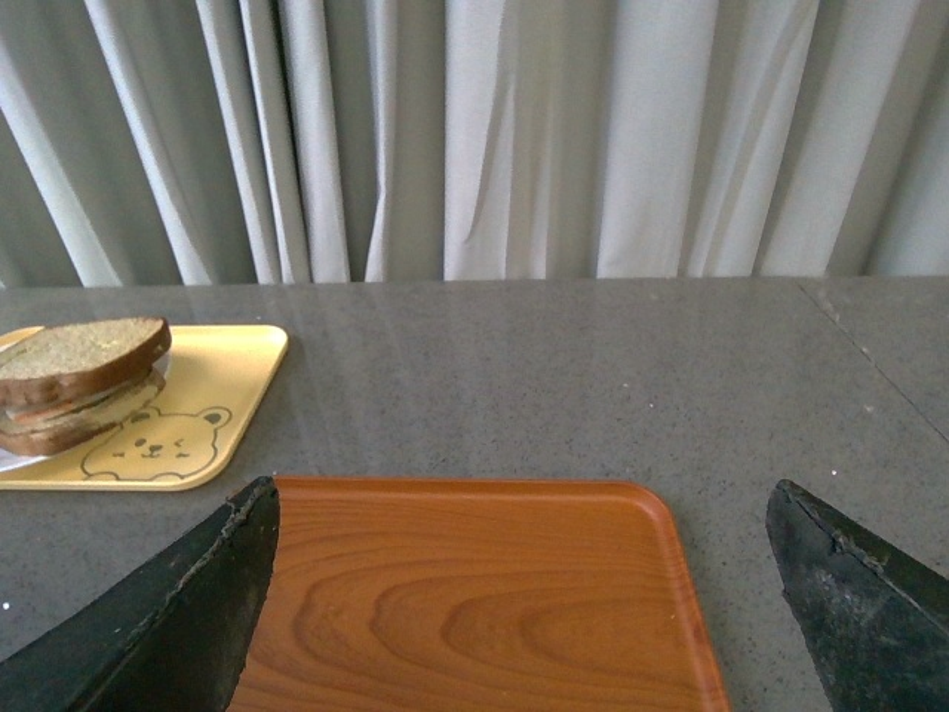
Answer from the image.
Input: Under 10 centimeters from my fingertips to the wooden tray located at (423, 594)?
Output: no
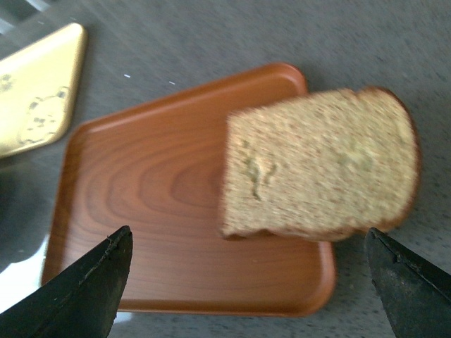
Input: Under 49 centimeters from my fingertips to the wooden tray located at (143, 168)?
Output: yes
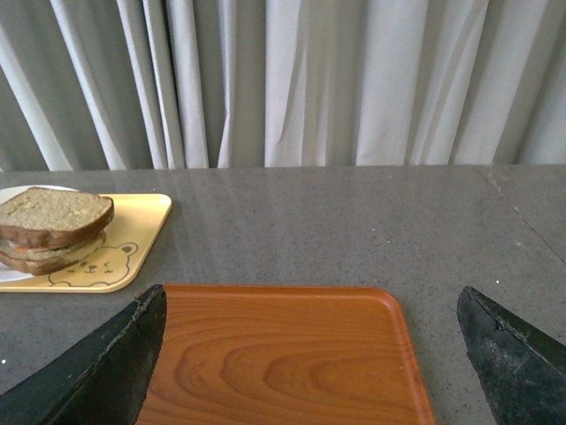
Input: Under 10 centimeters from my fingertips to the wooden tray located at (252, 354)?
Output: no
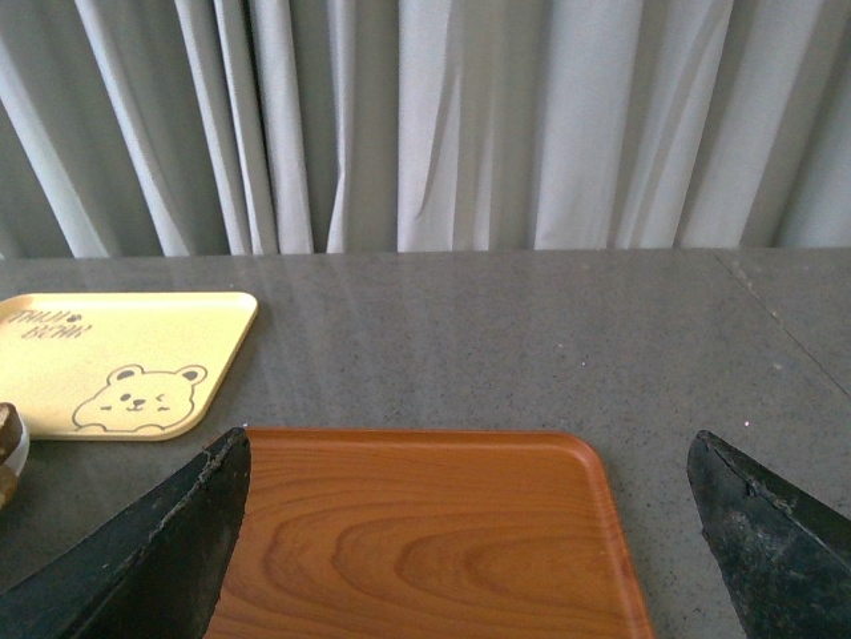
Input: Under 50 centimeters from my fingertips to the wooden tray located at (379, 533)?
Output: yes
